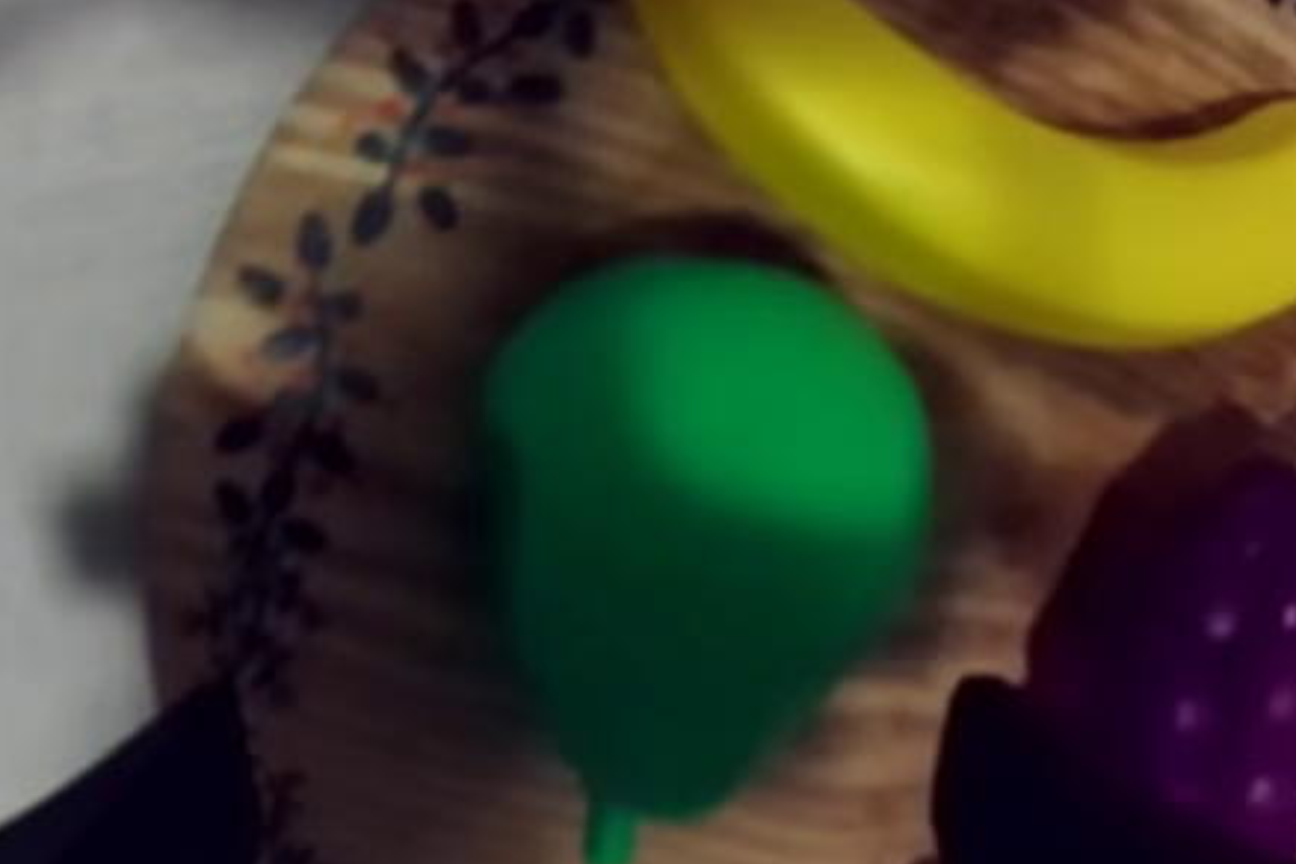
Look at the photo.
Packing a shelf left to right in the order shown in the photo, does the banana go in before or after the pear?
After.
If a line-scan sensor read this frame column by column starting from the right edge, which would it capture first, the banana or the pear?
The banana.
If pixel rows were numbered from the bottom of the photo upward, which of the pear or the banana would sit on a lower-numbered row?
The pear.
